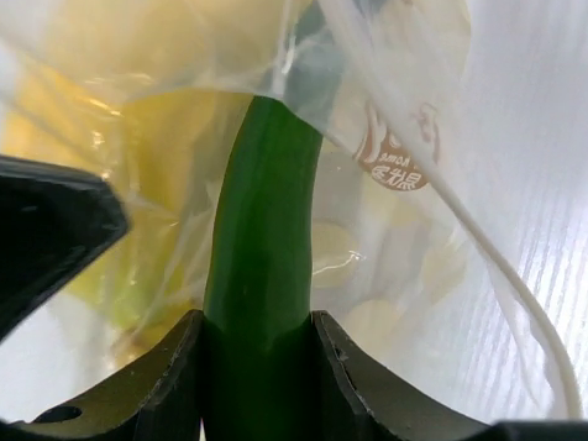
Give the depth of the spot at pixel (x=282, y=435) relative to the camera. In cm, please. approx. 11.3 cm
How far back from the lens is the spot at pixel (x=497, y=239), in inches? approx. 7.6 in
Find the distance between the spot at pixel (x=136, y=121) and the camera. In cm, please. approx. 20.4 cm
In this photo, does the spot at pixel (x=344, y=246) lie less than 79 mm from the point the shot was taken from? no
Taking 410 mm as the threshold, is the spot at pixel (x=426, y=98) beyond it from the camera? no
